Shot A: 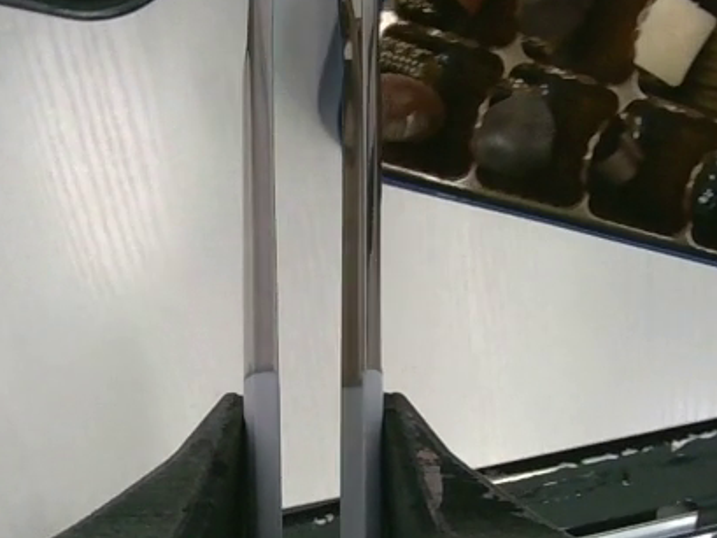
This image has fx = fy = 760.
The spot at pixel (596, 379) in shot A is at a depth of 35.4 cm.
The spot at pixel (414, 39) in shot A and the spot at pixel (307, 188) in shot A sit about 7.2 cm from each other.
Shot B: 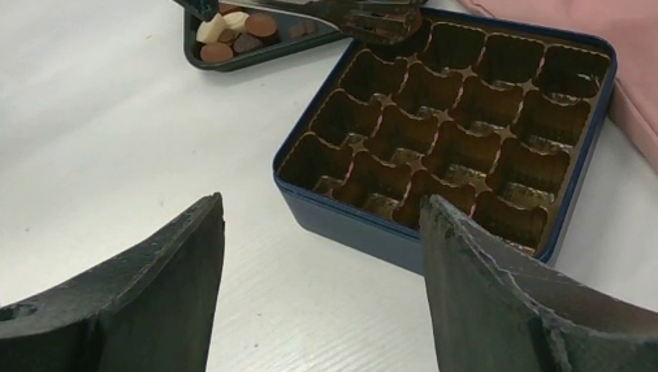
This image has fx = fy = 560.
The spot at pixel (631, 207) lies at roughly 36.4 cm from the camera.
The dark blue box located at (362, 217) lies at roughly 34.5 cm from the camera.
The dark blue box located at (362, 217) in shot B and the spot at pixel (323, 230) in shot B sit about 5.6 cm from each other.
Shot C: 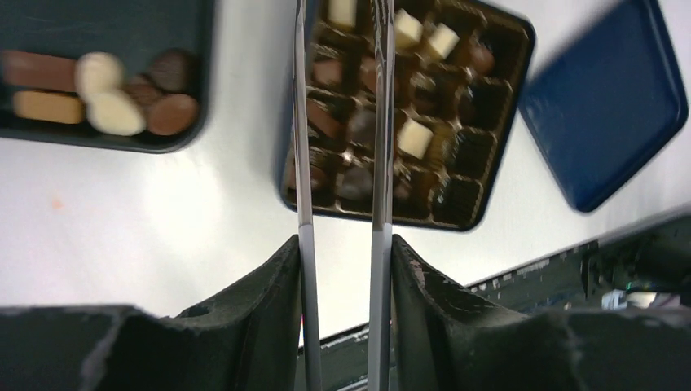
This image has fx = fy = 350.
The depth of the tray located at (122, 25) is 24.7 cm.
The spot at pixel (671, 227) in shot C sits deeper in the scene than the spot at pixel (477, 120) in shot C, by 15.5 cm.
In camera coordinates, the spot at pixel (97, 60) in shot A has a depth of 27.2 cm.
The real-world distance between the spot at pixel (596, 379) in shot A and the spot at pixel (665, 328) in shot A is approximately 3.8 cm.
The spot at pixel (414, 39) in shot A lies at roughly 26.1 cm from the camera.
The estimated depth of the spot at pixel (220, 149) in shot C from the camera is 29.0 cm.
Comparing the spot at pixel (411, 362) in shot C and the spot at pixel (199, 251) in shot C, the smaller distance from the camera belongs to the spot at pixel (411, 362) in shot C.
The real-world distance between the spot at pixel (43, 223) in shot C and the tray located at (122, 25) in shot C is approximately 16.1 cm.
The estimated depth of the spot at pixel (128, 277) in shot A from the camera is 30.0 cm.
